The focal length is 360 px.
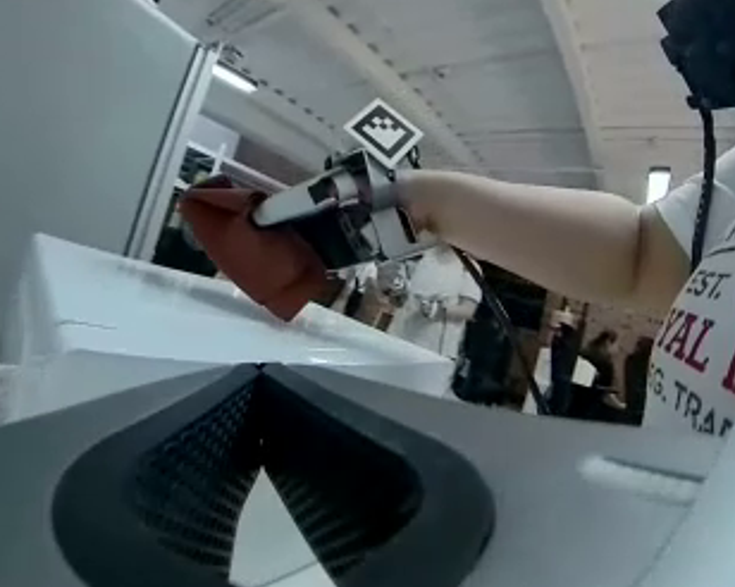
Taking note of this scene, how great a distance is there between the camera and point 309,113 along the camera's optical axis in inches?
157.90

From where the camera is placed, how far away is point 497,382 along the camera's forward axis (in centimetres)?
362.0

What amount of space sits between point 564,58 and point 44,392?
2.849m

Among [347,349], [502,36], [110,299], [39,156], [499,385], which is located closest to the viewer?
[110,299]

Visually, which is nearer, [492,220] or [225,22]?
[492,220]

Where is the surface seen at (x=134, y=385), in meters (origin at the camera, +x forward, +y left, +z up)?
(0.163, 0.114, -0.054)

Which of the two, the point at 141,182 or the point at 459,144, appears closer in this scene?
the point at 141,182

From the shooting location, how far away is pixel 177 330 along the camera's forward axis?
0.218m

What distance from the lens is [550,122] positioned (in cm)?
325.5

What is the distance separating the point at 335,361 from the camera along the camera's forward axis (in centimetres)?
30.1

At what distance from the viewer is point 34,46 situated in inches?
12.53

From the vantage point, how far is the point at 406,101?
307.9 centimetres

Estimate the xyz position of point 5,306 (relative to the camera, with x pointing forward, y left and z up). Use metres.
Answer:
(0.429, 0.598, -0.066)

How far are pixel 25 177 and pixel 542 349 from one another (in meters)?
4.811

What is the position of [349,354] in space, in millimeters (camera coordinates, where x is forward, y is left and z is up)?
(345, 15, -56)

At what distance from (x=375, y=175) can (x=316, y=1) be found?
8.423 ft

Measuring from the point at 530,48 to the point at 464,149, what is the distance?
1.859m

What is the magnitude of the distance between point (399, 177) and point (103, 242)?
1.904 ft

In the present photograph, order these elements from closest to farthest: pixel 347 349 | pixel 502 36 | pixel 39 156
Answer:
pixel 347 349
pixel 39 156
pixel 502 36

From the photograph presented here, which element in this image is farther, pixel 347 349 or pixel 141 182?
pixel 141 182

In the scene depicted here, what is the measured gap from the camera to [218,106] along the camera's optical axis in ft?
11.445

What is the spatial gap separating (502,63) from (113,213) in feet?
9.787

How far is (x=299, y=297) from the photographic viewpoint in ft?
1.192
